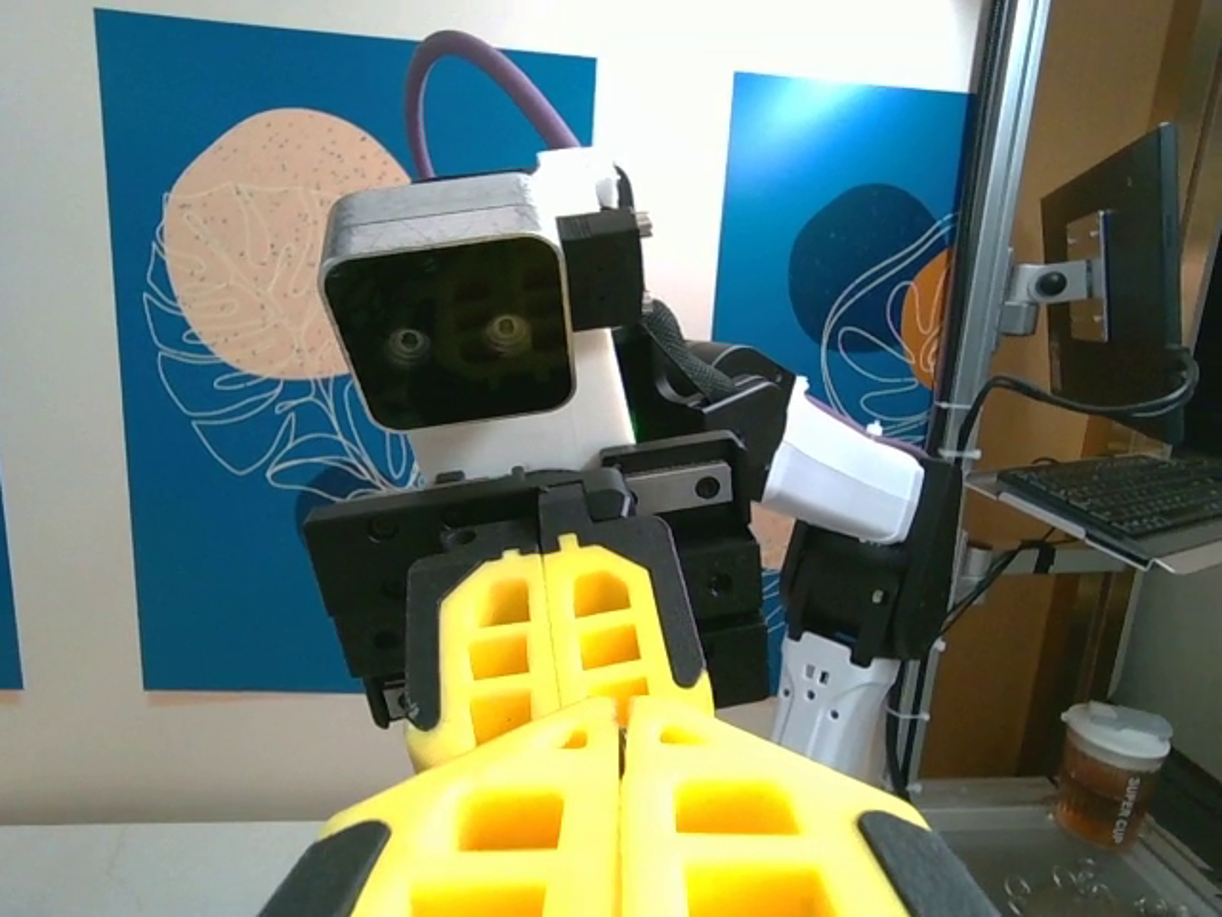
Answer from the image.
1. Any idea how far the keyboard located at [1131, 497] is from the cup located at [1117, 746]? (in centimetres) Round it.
roughly 26 centimetres
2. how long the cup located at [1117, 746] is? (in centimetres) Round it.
roughly 15 centimetres
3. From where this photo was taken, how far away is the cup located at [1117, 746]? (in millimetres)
roughly 759 millimetres
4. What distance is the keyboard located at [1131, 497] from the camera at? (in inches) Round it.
roughly 28 inches
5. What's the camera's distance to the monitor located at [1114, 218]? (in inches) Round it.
roughly 24 inches
